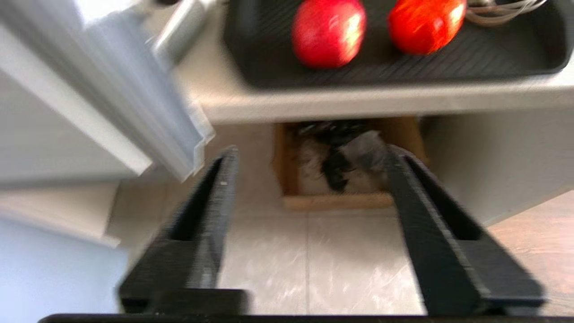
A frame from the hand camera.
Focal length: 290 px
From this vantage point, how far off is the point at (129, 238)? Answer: 116.0cm
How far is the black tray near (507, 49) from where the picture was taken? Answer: 35.1cm
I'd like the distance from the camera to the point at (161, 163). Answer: 36.8cm
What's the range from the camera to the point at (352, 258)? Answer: 107.6cm
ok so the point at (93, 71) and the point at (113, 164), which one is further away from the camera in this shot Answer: the point at (113, 164)
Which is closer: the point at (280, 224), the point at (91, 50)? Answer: the point at (91, 50)
